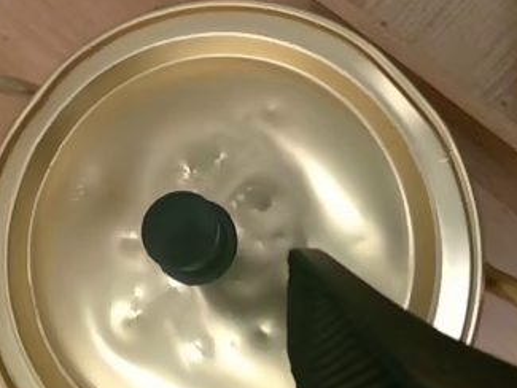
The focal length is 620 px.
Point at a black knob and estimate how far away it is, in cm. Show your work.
Location: (188, 234)
Opposite edges: (155, 201), (225, 271)
Apparent size = √((225 - 155)² + (271 - 201)²) = 99 px
Real size ≈ 3.0 cm
Depth = focal length × real size / apparent size = 620 × 3.0 / 99 = 18.8 cm
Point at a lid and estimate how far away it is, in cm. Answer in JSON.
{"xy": [280, 135], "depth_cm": 20.9}
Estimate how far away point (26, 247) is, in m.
0.224
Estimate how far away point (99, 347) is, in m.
0.208
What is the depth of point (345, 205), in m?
0.197
